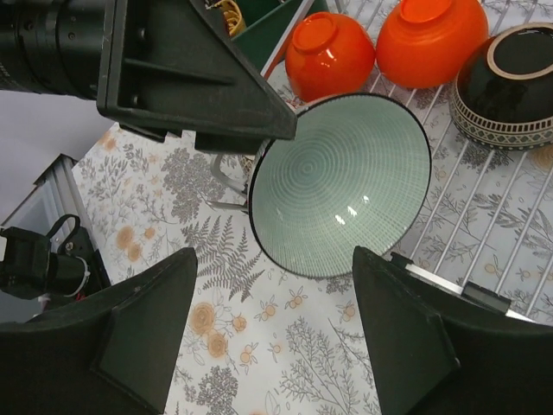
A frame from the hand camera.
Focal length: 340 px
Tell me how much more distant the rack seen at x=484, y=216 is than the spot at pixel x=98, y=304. 24.7cm
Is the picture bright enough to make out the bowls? Yes, it's well lit.
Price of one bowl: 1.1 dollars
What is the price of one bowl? One bowl costs 1.1 dollars.
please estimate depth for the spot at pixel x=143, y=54 15.3cm
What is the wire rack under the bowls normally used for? It is normally used to hold dishes while they dry.
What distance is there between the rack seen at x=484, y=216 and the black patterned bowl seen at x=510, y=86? 12.4cm
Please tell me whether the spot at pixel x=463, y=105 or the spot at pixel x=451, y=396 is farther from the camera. the spot at pixel x=463, y=105
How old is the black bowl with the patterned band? The photo can't show how old that bowl is.
